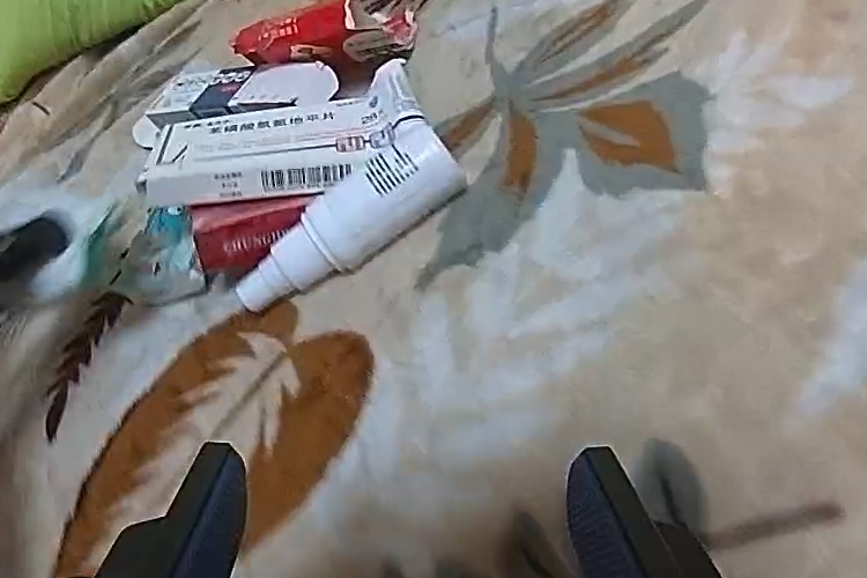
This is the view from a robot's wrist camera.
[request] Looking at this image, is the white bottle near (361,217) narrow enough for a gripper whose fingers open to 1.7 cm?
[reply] no
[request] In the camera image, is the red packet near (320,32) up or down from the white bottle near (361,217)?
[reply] up
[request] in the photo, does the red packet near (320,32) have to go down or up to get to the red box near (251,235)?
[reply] down
